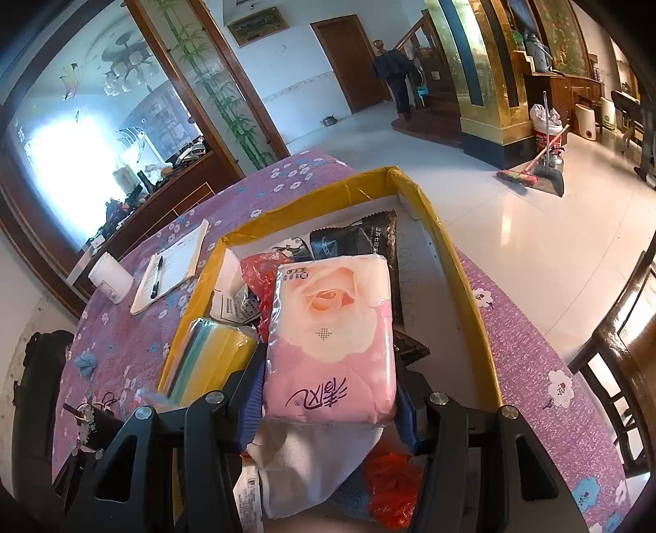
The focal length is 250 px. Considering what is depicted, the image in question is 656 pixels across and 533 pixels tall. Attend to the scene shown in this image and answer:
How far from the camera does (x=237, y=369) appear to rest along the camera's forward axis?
0.404 ft

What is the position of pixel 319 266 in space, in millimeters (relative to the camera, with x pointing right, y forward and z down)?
(-2, 122, -8)

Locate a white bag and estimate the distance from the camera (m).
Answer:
(312,463), 0.091 m

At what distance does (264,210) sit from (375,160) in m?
2.126

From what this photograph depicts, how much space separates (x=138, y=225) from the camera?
3.190ft

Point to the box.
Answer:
(463, 295)

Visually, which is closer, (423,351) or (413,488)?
(413,488)

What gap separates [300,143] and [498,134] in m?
3.091

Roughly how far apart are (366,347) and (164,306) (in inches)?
14.54

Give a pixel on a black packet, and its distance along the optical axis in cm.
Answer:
(369,242), 16.2 cm

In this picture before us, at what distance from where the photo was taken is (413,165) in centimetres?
185.3

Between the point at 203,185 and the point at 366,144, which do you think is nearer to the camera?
the point at 203,185

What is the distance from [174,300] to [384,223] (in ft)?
1.085

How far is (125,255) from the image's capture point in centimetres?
101.8

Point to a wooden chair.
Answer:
[615, 349]

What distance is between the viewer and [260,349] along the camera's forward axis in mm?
106

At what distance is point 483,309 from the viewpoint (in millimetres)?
148

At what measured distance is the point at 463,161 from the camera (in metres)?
1.636

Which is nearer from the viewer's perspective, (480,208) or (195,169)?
(195,169)

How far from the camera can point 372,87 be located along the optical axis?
11.830 ft

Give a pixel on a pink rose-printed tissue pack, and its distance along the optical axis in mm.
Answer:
(332, 328), 102 mm

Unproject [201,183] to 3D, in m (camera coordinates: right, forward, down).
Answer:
(-0.568, 1.012, -0.464)
